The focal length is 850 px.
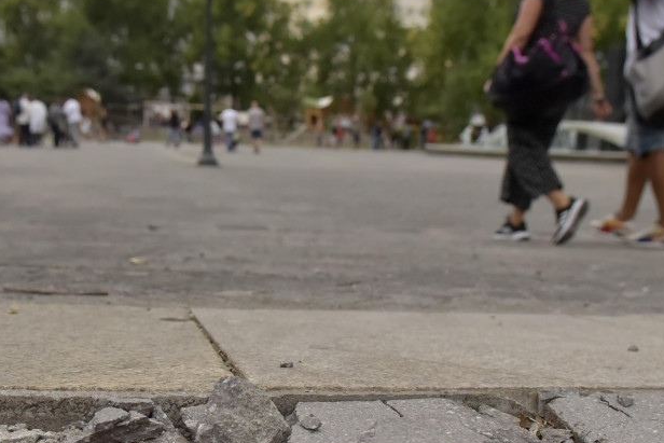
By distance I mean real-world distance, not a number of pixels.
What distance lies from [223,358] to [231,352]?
1.5 inches

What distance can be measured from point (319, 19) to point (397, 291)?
61816 mm

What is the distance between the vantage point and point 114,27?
210 feet

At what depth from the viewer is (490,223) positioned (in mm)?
7362

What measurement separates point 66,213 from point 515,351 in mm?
5130

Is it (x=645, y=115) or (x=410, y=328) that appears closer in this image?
(x=410, y=328)

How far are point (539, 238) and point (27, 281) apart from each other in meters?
3.73

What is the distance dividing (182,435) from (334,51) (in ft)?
211

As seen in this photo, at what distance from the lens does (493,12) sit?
43.0 m

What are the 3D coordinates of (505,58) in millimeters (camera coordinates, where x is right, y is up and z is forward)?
(1109, 1043, 5409)

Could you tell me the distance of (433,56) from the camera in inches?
1861

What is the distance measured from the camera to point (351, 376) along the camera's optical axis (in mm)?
2173

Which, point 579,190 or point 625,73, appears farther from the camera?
point 579,190

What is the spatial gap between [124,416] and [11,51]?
208 feet

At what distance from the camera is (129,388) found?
6.50 feet

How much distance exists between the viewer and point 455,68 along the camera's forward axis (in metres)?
46.5

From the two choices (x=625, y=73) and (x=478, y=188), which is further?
(x=478, y=188)

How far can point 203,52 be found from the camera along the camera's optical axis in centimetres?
6054

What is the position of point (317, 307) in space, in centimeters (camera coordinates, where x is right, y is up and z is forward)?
(-6, -35, 344)

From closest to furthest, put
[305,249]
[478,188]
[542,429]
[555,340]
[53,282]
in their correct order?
1. [542,429]
2. [555,340]
3. [53,282]
4. [305,249]
5. [478,188]

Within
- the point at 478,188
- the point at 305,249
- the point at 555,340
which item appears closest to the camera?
the point at 555,340

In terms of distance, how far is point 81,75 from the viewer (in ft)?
180

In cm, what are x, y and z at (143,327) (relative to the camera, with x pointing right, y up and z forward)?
(-61, -34, 272)
